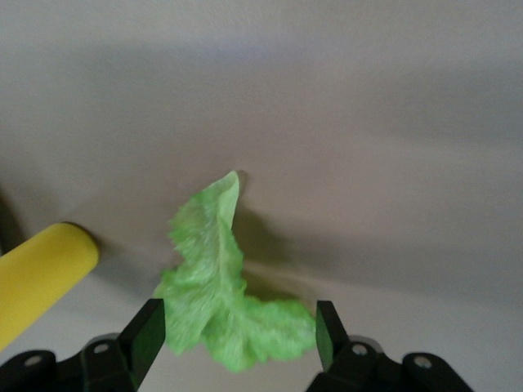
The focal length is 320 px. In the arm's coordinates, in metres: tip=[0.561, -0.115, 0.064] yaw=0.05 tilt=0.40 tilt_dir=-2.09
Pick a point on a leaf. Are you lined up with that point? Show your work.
Leaf: pixel (243, 331)
Where the gripper would land: (268, 239)
Gap right in the image ≈ -0.015 m
Gap up in the image ≈ -0.072 m
Image right, in the arm's axes = (cos(yaw), sin(yaw)) = (cos(0.05), sin(0.05)) = (0.999, 0.050)
Image up, in the arm's axes = (-sin(yaw), cos(yaw)) = (-0.050, 0.999)
Move = gap right × image right + gap up × image up = -0.015 × (0.999, 0.050) + (-0.072) × (-0.050, 0.999) = (-0.011, -0.073) m
New position = tip + move = (0.561, -0.115) + (-0.011, -0.073) = (0.550, -0.188) m
Length of the move = √((-0.011)² + (-0.073)²) = 0.074 m
Lined up (within 0.02 m)? 0.074 ≥ 0.02, so no
